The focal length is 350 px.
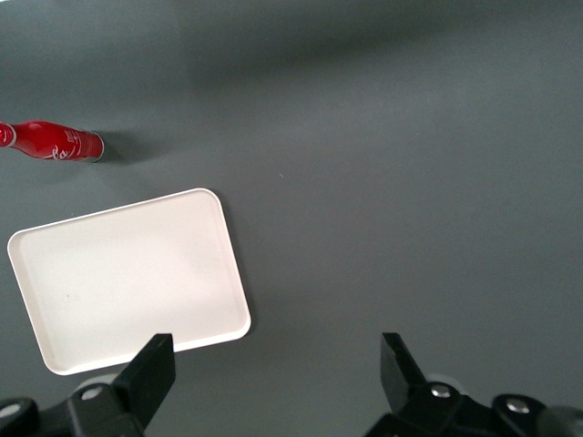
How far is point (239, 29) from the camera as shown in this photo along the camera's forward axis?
1.833 feet

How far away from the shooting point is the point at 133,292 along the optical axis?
61.0cm

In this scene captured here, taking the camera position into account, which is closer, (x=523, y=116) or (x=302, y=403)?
(x=523, y=116)

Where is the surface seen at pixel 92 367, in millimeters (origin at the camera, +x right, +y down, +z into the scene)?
(-366, 268, 626)

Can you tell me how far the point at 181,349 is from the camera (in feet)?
2.036

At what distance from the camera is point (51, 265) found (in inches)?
23.86

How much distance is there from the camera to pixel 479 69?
0.562 m

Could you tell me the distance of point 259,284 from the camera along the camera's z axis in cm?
60.7

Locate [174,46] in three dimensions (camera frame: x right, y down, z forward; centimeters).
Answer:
(-19.6, -27.8, 56.3)

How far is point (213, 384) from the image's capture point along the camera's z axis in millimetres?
630

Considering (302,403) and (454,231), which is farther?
(302,403)

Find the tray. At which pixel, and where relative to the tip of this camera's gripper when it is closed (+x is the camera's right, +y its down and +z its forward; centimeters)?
[127,272], offset (-28.1, 4.0, 45.1)

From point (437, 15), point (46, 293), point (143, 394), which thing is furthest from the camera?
point (46, 293)

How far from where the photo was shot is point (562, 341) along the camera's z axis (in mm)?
615

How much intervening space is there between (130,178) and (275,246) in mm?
269

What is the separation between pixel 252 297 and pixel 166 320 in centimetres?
15.9

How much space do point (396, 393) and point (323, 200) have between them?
1.591 ft

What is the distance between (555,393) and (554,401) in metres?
0.014

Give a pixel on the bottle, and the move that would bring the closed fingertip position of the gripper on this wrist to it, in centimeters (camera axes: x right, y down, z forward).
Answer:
[50, 143], offset (-32.2, -15.6, 31.6)
